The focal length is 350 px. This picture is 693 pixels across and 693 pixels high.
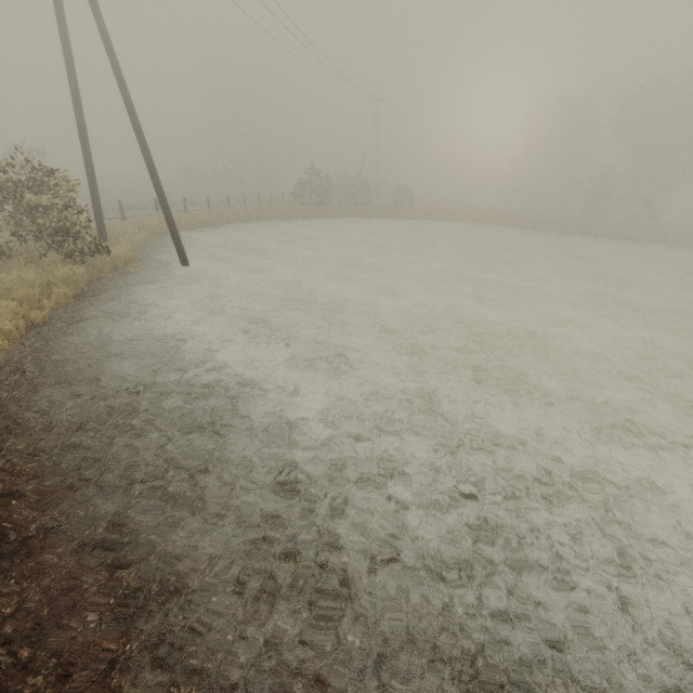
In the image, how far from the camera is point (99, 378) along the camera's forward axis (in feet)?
18.7

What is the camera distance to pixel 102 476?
155 inches

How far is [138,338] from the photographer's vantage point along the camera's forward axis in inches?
280

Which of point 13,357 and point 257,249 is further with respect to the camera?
point 257,249

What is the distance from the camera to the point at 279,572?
3.17 metres

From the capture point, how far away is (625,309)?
12352mm

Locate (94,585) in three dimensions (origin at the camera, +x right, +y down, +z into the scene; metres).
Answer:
(-2.13, 2.02, 2.93)

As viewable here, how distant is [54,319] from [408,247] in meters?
16.8

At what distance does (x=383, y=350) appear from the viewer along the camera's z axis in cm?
772

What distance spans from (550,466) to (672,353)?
7279mm

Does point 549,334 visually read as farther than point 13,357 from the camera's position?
Yes

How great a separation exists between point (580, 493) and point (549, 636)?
207 centimetres

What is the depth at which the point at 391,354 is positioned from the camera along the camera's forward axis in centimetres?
756

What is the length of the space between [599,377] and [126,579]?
28.8 feet

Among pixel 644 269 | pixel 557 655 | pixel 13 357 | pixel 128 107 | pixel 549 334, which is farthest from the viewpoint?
pixel 644 269

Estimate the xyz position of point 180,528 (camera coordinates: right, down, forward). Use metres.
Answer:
(-1.66, 1.82, 3.46)

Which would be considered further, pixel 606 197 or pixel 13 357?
pixel 606 197

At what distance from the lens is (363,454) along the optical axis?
15.3 feet

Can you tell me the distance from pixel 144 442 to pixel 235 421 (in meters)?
1.15

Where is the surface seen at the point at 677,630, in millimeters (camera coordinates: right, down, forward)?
(2924, 2512, 3062)

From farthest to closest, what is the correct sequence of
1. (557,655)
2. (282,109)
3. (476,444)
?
(282,109) > (476,444) > (557,655)

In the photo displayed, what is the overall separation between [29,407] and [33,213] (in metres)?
8.06
